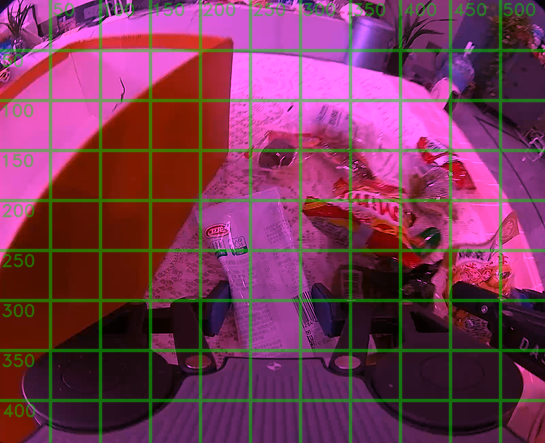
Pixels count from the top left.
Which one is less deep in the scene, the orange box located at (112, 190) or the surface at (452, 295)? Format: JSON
{"value": "orange box located at (112, 190)"}
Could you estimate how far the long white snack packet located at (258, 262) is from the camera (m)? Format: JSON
{"value_m": 0.15}
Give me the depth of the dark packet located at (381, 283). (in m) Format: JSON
{"value_m": 0.16}
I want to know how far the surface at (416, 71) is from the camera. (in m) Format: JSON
{"value_m": 1.54}
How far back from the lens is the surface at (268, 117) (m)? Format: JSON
{"value_m": 0.27}
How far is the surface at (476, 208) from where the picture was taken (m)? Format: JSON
{"value_m": 0.26}
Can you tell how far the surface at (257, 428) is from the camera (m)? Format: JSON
{"value_m": 0.04}
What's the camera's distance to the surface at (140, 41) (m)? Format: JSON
{"value_m": 0.15}
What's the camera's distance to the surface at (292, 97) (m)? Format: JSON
{"value_m": 0.31}
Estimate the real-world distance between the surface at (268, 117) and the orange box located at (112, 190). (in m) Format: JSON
{"value_m": 0.22}
